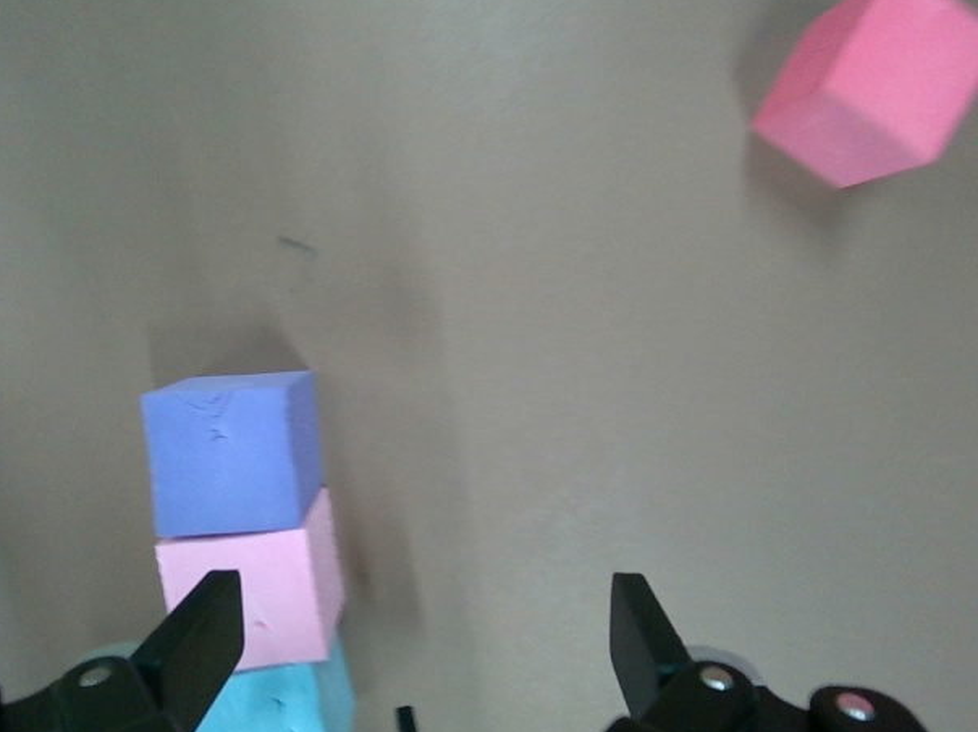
1. Coming at the light blue block located at (293, 708) from the side opposite the gripped pink cube located at (872, 94): is that the right or left in the camera image?
[A] left [B] right
[A]
2. Which side edge of the image, left or right, would the gripped pink cube located at (872, 94) reach if pushed sideways along the longest route out?
[A] left [B] right
[A]
3. Poking the light blue block located at (293, 708) so it moves away from the image's vertical centre line: right or left side?
[A] right [B] left
[A]
